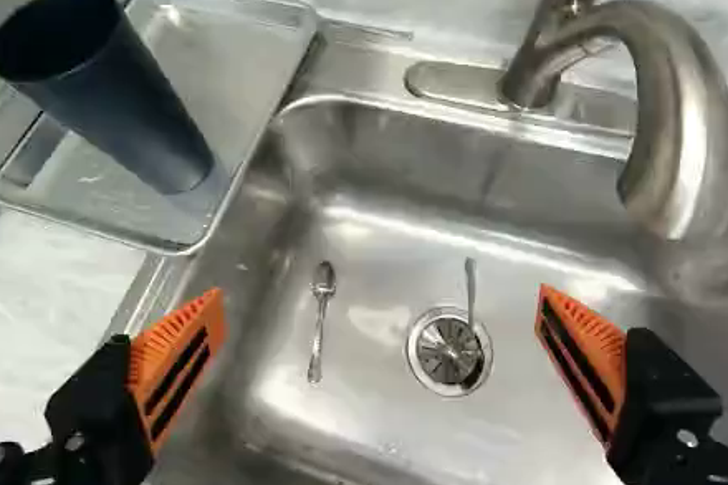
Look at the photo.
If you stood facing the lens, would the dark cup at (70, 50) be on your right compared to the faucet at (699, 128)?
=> yes
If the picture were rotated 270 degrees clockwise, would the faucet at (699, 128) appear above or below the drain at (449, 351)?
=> above
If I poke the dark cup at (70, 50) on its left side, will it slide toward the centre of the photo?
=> yes
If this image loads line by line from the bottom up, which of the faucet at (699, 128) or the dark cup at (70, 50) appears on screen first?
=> the faucet
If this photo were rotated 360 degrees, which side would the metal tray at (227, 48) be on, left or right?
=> left
